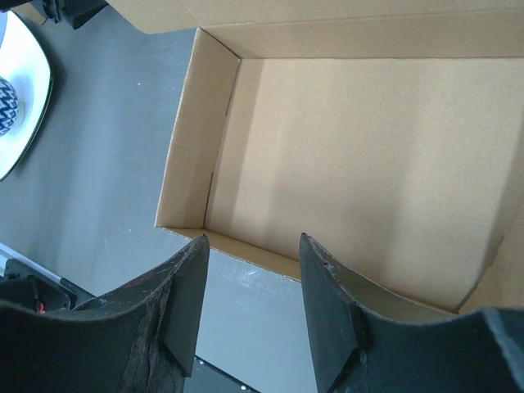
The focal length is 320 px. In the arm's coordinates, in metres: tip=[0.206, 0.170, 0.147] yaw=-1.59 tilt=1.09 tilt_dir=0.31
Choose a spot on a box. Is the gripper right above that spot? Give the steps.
Box: at (357, 124)
Where the gripper would land: (339, 241)
Offset right in the picture ~ 0.018 m
Offset up in the picture ~ 0.095 m
Picture right, in the arm's axes = (cos(yaw), sin(yaw)) = (cos(-1.59), sin(-1.59)) = (-0.019, -1.000)
Picture up, in the arm's axes = (-sin(yaw), cos(yaw)) = (1.000, -0.019)
Move = offset right * picture right + offset up * picture up = 0.018 * (-0.019, -1.000) + 0.095 * (1.000, -0.019) = (0.095, -0.020) m
Goal = tip + move = (0.206, 0.170) + (0.095, -0.020) = (0.301, 0.150) m
Length of the move = sqrt(0.095**2 + (-0.020)**2) = 0.097 m
Lined up (within 0.02 m)? 0.097 >= 0.02, so no
